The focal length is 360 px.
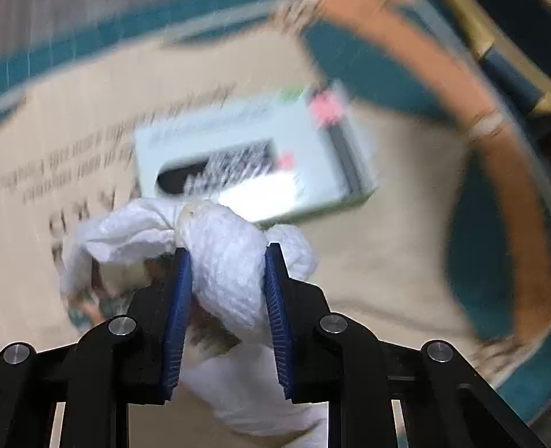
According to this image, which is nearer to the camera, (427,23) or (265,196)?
(265,196)

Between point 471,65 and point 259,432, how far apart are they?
1.027ft

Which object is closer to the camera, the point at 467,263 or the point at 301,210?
the point at 301,210

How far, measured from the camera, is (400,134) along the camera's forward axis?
8.96 inches

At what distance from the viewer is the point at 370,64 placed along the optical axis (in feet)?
0.784

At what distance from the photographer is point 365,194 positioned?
7.69 inches

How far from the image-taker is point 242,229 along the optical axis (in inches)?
4.96

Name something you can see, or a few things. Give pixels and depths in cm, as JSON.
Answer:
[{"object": "pale green medicine box", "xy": [253, 158], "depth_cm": 18.6}, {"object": "crumpled white tissue", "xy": [230, 257], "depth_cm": 11.8}]

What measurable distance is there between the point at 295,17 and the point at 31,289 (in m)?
0.266

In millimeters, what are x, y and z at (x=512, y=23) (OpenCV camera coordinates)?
(359, -265, 367)

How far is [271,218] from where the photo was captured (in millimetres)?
182

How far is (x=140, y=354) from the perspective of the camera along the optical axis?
0.237ft

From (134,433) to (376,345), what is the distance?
15.2 centimetres

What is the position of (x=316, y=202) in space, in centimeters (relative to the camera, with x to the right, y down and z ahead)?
(2.2, -1.1, 18.7)

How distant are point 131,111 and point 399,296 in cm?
19.9

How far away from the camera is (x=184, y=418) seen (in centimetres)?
16.3

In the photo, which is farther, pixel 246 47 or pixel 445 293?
pixel 246 47

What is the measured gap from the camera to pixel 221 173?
0.182 metres
